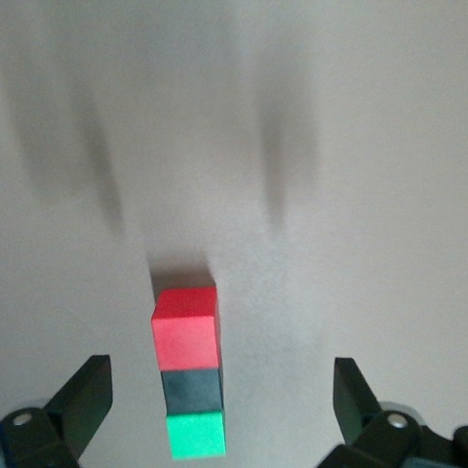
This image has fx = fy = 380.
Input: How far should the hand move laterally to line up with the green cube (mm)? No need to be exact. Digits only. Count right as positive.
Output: -15
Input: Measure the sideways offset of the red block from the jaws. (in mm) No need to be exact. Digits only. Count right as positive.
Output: -18
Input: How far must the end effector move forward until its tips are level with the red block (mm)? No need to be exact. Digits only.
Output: 11
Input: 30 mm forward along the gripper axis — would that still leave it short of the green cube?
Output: No
